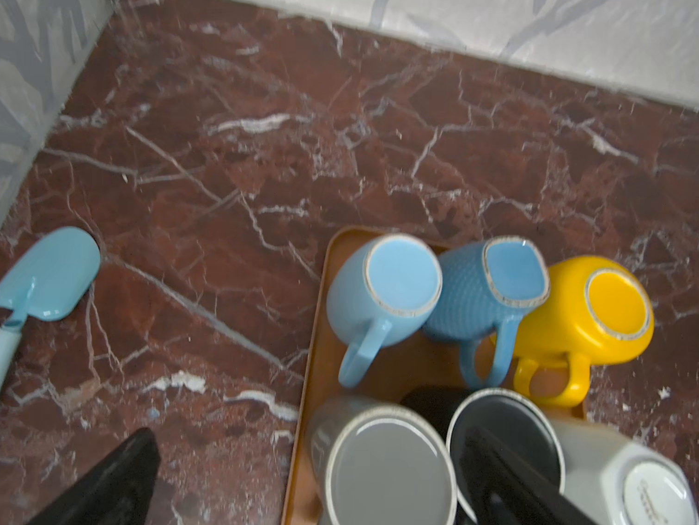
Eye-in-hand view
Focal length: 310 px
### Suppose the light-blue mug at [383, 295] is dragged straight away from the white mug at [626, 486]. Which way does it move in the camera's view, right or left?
left

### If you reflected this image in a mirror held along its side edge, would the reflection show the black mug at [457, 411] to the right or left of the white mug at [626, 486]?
right

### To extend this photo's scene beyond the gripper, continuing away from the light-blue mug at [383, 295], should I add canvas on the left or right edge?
left

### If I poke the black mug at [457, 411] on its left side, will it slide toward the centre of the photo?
no

